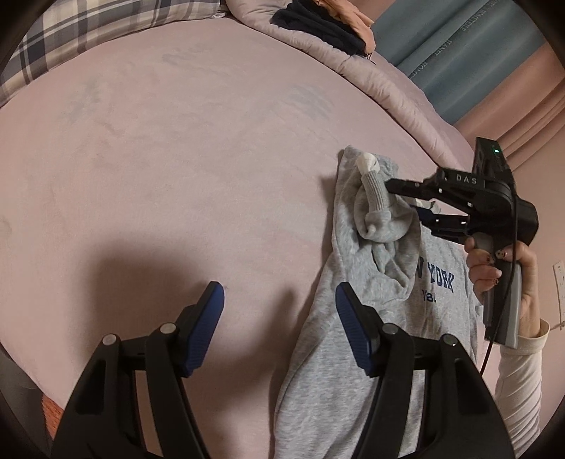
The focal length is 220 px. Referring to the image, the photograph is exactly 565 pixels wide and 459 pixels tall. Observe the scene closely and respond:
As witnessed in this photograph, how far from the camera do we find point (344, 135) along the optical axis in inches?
12.09

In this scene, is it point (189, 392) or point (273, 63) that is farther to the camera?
point (273, 63)

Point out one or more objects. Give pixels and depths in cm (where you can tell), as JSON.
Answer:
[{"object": "blue curtain", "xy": [459, 53]}, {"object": "rolled pink-grey quilt", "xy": [371, 81], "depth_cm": 46.3}, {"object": "dark garment", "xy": [317, 25]}, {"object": "pink bed sheet", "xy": [176, 159], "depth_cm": 15.9}, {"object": "plaid pillow", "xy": [71, 35]}, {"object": "grey sweatshirt", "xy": [331, 367], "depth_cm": 14.1}]

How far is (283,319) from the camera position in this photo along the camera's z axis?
0.15 metres

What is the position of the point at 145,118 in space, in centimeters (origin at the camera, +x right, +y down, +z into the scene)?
(-13.3, -10.9, 15.9)

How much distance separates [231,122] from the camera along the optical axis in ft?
0.68

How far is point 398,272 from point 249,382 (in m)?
0.17

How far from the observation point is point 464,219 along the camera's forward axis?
7.16 inches

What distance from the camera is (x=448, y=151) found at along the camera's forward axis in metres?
0.51

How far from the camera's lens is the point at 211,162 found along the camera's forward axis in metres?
0.17

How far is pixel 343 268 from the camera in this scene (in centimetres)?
17.8

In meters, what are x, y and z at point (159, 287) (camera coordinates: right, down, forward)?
(-0.077, 0.035, 0.117)

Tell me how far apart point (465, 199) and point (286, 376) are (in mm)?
218

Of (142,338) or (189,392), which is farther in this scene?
(189,392)

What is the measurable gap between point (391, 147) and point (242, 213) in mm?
378

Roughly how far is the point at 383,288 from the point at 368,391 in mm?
100

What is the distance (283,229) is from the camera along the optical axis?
0.18m

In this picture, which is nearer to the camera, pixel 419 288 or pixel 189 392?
pixel 189 392
